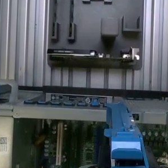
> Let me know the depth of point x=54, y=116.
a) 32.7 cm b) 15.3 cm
a
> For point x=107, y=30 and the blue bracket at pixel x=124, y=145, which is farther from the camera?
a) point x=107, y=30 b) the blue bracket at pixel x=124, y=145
a
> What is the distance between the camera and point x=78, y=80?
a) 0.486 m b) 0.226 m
a
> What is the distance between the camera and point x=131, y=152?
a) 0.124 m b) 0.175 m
a
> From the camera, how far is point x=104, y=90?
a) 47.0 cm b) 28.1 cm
a
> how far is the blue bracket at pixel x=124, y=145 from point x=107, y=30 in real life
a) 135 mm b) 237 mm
b
